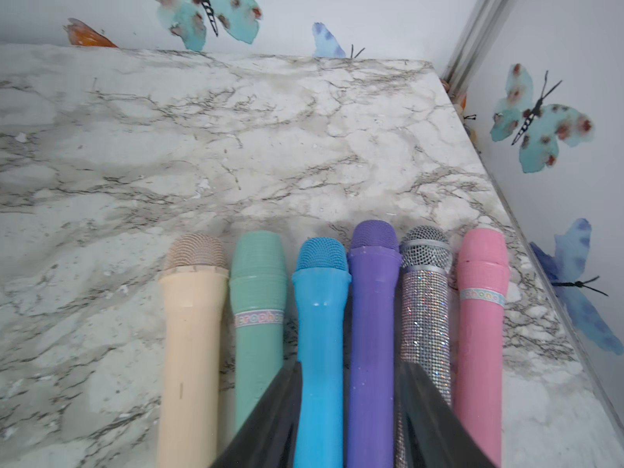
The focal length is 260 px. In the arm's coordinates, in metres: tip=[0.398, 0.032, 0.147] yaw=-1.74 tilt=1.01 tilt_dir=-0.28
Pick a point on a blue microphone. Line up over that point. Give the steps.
Blue microphone: pixel (320, 324)
Where the gripper would land: (319, 389)
Error right in the image ≈ -0.002 m
Error up in the image ≈ 0.039 m
Image right, in the arm's axes = (cos(yaw), sin(yaw)) = (cos(-1.74), sin(-1.74)) = (-0.168, -0.986)
Image up, in the arm's axes = (-sin(yaw), cos(yaw)) = (0.986, -0.168)
Move = error right × image right + error up × image up = -0.002 × (-0.168, -0.986) + 0.039 × (0.986, -0.168) = (0.039, -0.005) m
Goal = tip + move = (0.398, 0.032) + (0.039, -0.005) = (0.437, 0.027) m
Length of the move = √(0.039² + (-0.005)²) = 0.039 m
Lined up before moving (within 0.02 m)? 0.039 ≥ 0.02, so no
